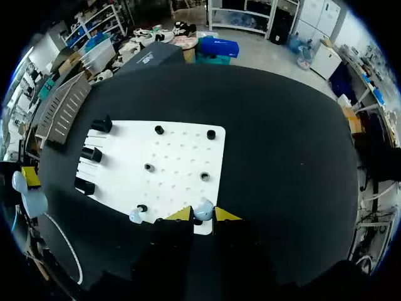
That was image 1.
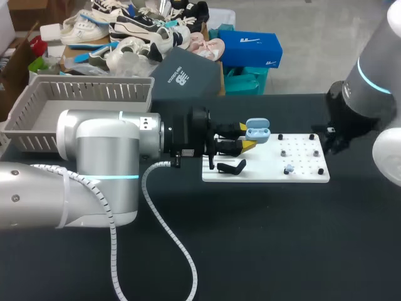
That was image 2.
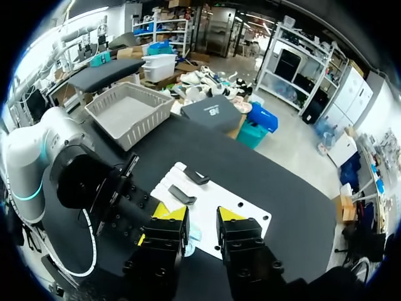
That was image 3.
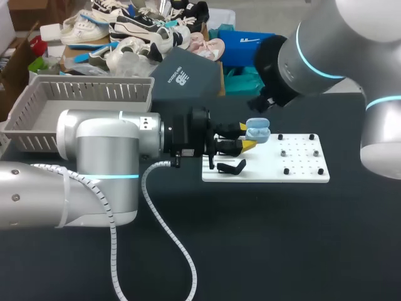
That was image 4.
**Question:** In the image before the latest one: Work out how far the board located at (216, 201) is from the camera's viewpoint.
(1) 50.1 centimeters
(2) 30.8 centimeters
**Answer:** (2) 30.8 centimeters

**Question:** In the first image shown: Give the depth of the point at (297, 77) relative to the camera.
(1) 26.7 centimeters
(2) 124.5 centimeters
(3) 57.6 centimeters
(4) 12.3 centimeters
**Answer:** (2) 124.5 centimeters

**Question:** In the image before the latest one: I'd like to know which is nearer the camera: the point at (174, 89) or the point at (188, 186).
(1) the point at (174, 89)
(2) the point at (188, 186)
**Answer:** (2) the point at (188, 186)

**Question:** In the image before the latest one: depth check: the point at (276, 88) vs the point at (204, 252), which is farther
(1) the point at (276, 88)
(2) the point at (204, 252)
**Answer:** (1) the point at (276, 88)

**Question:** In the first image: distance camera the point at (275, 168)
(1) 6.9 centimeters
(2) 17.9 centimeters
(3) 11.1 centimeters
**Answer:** (2) 17.9 centimeters

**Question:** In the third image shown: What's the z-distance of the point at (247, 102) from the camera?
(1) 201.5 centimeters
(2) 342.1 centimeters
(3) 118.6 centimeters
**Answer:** (3) 118.6 centimeters

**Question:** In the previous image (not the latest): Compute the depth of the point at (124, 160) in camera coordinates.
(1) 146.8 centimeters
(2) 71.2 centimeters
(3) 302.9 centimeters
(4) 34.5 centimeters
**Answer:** (4) 34.5 centimeters

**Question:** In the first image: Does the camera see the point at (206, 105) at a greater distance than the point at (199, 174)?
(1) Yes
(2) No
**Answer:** (1) Yes

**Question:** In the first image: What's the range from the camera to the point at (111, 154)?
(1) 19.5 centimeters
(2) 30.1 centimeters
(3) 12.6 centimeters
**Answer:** (1) 19.5 centimeters

